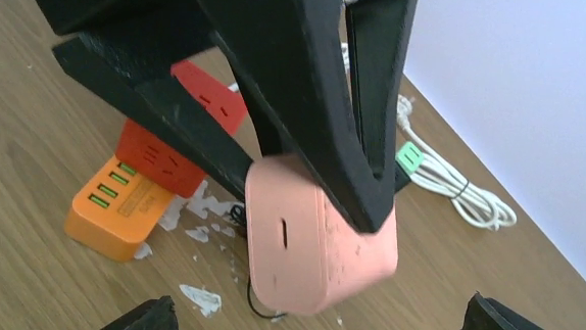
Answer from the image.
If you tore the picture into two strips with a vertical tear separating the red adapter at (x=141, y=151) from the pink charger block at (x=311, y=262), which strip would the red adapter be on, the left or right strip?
left
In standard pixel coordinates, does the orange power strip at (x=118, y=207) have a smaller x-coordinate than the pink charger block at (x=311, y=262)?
yes
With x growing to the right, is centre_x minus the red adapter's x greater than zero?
yes
